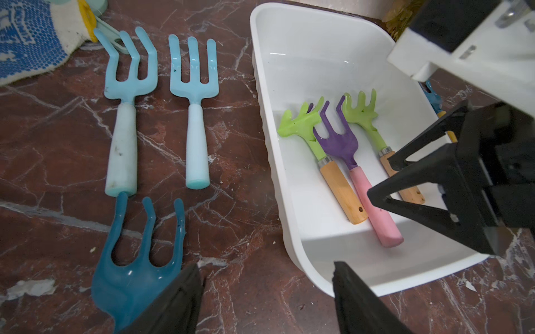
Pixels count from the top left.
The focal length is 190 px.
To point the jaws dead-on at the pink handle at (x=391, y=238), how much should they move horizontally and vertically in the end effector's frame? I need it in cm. Right: 15.3 cm / down: 8.9 cm
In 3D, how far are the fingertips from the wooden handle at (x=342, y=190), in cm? 17.6 cm
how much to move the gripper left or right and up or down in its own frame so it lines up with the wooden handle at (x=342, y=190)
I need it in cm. Right: 9.8 cm / down: 4.7 cm
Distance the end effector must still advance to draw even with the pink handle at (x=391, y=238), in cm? 10.4 cm
